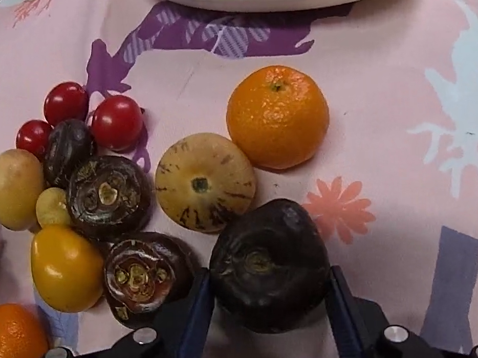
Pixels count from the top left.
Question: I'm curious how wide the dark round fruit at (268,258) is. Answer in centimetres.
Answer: Approximately 4.4 cm.

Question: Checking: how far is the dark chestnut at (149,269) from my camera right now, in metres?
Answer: Approximately 0.117 m.

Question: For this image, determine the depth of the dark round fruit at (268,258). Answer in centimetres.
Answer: Approximately 10.9 cm.

